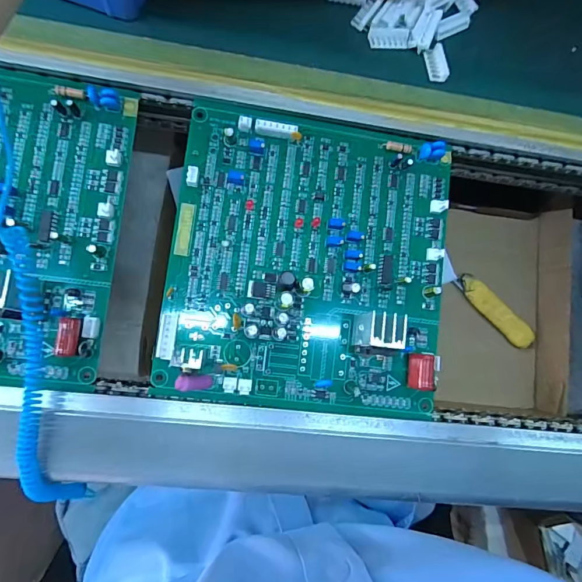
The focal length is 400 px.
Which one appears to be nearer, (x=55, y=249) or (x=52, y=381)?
(x=52, y=381)

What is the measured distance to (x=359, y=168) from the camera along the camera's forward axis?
268 millimetres

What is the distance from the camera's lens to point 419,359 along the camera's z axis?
25.0 cm

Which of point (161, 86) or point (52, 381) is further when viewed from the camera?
point (161, 86)

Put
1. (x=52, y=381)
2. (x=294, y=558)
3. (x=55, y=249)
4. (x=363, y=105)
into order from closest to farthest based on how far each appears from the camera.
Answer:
(x=294, y=558)
(x=52, y=381)
(x=55, y=249)
(x=363, y=105)

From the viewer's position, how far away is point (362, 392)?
0.833 feet

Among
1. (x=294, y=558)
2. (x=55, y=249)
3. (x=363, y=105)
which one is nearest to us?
(x=294, y=558)

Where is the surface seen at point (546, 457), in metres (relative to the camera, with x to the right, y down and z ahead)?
(0.164, 0.107, 0.256)

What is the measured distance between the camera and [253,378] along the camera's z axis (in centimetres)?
24.6

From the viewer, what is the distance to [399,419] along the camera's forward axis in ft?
0.818

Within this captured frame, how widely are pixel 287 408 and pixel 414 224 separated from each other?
14.8 cm

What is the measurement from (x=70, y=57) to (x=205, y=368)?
208 mm

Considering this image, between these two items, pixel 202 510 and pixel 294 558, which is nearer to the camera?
pixel 294 558

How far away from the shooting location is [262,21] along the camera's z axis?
273 millimetres

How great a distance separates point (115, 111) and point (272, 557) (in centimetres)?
27.2

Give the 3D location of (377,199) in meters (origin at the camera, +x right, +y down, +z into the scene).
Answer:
(0.058, -0.062, 0.268)

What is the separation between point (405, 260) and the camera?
0.873 feet

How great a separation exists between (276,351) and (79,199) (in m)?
0.154

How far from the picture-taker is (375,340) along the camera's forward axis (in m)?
0.222

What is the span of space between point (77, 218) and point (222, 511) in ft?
0.840

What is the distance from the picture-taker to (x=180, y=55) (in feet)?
0.815

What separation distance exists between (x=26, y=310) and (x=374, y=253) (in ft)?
0.665

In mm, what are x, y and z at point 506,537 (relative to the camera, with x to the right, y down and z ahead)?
(271, 310, 500)
